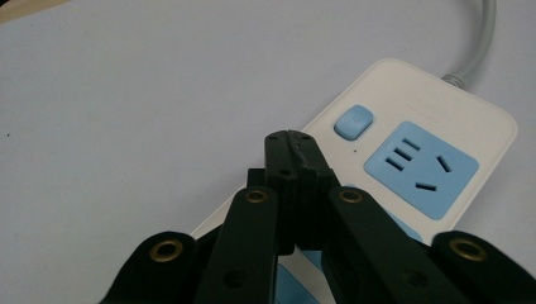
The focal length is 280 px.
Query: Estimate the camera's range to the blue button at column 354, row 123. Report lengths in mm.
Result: 122 mm.
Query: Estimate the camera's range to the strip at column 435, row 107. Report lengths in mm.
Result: 124 mm.
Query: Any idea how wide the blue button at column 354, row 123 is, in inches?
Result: 0.5 in.
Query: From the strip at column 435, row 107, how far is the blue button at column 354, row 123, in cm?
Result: 3.9 cm.
